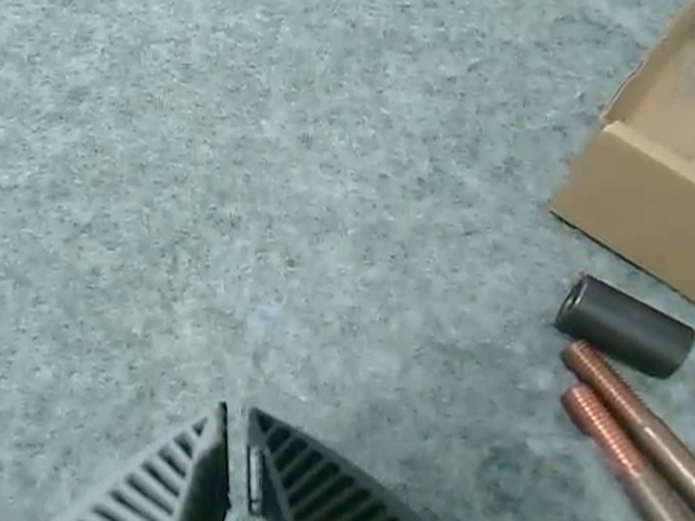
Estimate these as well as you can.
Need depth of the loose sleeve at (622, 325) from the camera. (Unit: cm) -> 18.3 centimeters
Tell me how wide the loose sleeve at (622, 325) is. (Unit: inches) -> 0.7 inches
